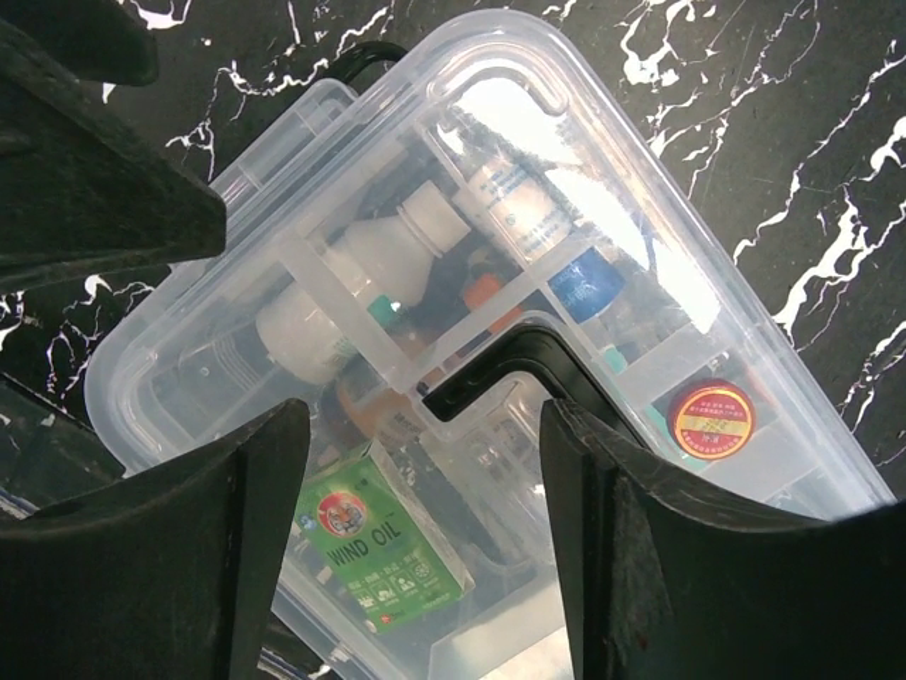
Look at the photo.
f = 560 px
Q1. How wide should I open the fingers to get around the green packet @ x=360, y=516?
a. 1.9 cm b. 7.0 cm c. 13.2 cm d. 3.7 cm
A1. d

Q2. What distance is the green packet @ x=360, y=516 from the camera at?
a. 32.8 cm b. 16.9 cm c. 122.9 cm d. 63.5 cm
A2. b

